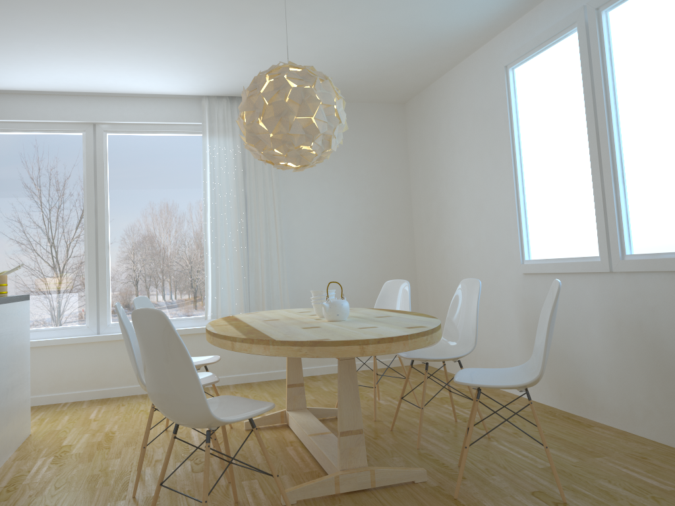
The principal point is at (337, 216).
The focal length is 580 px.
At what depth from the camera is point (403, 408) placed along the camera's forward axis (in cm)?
410

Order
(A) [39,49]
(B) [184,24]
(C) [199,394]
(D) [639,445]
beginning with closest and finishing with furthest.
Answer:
(C) [199,394], (D) [639,445], (B) [184,24], (A) [39,49]

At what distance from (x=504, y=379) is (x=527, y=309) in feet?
5.12

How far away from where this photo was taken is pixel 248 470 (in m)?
2.99

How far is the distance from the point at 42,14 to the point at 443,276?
3.81 metres

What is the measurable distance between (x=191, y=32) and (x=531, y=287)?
2979 mm

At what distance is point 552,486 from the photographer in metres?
2.56

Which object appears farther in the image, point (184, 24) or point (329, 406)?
point (329, 406)

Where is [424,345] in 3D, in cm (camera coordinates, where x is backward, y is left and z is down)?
(-242, -36, 54)

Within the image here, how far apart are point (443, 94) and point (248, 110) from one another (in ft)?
8.53

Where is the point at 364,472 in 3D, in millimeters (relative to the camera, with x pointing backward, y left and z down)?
(-2627, -123, 1153)

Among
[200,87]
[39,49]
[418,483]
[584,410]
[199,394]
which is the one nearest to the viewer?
[199,394]

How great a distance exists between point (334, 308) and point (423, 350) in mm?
862

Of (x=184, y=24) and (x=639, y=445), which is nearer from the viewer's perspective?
(x=639, y=445)

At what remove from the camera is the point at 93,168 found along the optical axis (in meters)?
5.31

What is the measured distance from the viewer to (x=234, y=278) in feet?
17.7

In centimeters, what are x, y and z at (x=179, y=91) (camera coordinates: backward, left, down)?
(-533, 144, -114)

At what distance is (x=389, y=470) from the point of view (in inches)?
105

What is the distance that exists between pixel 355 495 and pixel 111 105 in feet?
13.7

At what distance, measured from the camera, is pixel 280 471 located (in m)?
2.95

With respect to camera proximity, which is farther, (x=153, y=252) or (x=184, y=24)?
(x=153, y=252)

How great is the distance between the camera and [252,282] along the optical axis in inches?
215

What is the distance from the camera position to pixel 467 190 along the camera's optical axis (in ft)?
16.2
